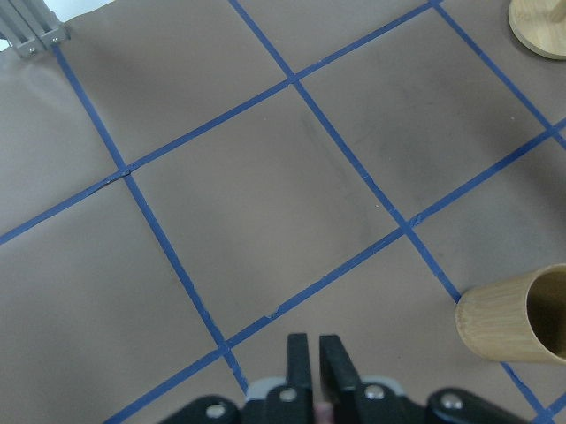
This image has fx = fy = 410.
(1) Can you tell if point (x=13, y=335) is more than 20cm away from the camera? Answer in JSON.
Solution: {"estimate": true}
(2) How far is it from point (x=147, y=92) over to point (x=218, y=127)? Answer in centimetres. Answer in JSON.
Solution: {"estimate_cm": 10.6}
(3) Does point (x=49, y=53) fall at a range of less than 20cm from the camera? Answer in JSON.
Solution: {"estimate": false}
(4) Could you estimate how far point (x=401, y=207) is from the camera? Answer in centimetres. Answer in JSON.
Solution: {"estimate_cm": 48.5}
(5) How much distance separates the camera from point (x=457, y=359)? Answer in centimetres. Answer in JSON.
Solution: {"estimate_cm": 43.5}
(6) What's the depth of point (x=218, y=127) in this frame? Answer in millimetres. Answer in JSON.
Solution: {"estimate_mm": 511}
